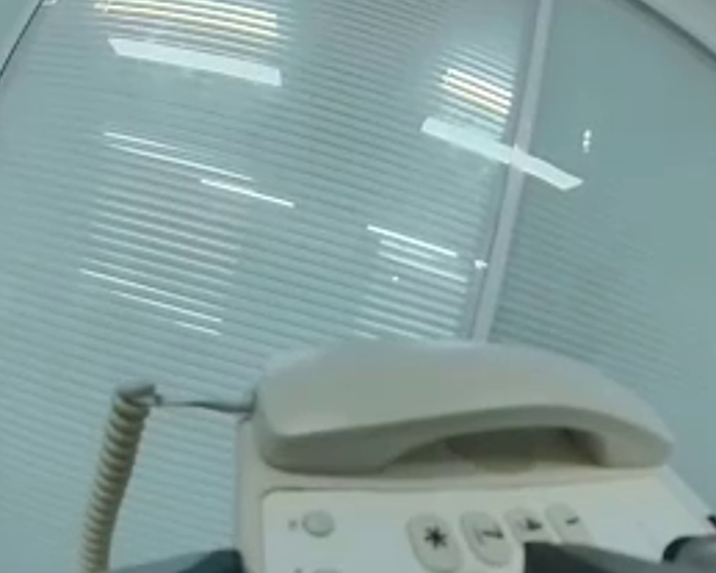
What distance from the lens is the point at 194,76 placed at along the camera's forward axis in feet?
2.527

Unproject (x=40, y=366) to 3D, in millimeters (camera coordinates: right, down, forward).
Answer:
(-588, 130, 652)

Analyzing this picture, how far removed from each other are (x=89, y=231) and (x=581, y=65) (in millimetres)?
1128

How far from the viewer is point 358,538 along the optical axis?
92 mm

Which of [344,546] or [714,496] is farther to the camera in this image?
[714,496]

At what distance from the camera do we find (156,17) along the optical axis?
0.775 m

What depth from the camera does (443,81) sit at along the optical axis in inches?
33.27

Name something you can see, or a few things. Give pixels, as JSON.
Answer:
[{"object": "coiled cord", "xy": [109, 477]}]

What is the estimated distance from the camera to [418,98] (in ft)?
2.728

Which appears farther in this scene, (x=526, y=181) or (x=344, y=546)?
(x=526, y=181)

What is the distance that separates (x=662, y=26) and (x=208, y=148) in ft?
4.155

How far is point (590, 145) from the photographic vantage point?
872 millimetres

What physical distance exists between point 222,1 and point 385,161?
501mm

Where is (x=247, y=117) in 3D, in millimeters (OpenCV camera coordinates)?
(-209, -326, 774)

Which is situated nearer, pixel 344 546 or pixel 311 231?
pixel 344 546

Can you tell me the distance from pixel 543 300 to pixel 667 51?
873 mm

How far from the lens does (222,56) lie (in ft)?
2.571

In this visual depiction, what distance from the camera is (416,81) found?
0.836 meters
